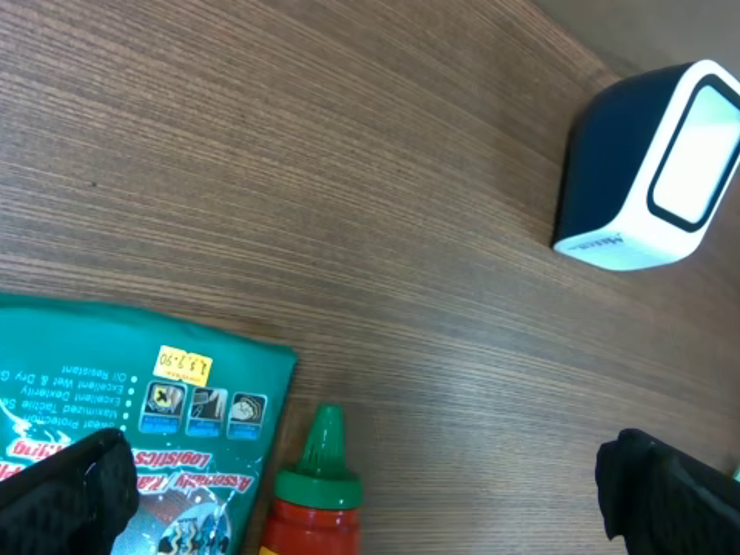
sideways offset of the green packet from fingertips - Left by 12.1 centimetres.
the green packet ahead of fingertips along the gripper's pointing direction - 7.2 centimetres.
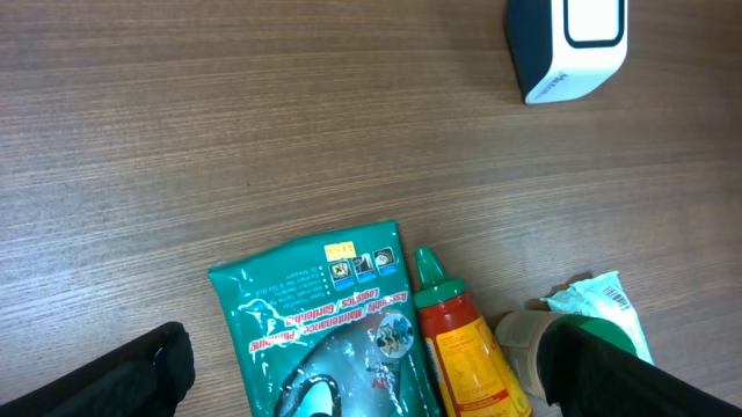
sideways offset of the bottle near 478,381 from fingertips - Right by 7.3 centimetres.
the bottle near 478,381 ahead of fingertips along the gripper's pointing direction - 10.7 centimetres.
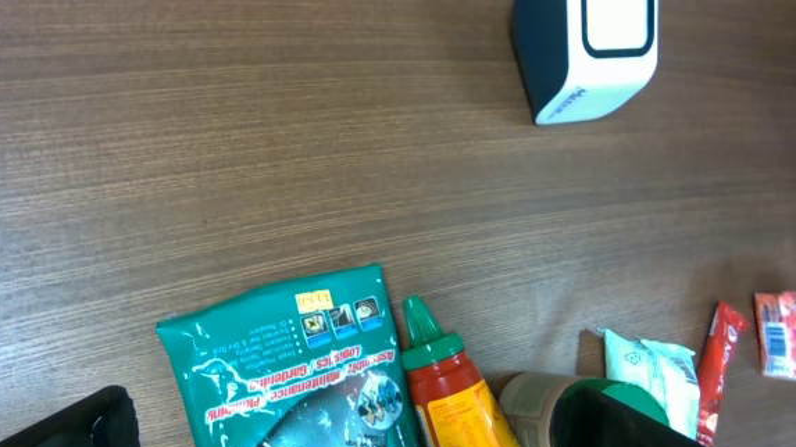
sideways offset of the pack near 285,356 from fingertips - Left by 3.9 centimetres.
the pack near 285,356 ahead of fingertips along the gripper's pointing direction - 13.7 centimetres.
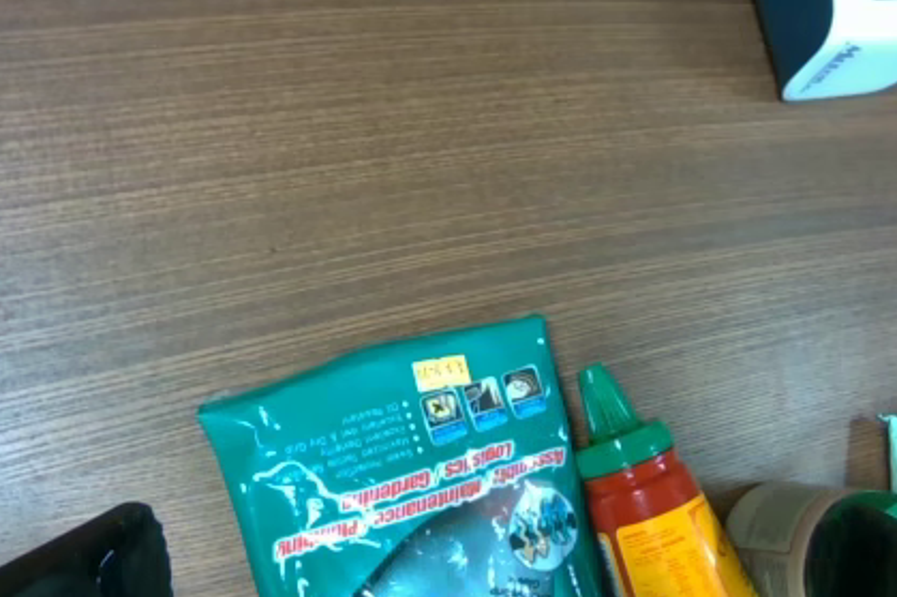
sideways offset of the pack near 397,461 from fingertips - Left by 3.9 centimetres.
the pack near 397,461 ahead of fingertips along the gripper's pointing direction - 13.7 centimetres.
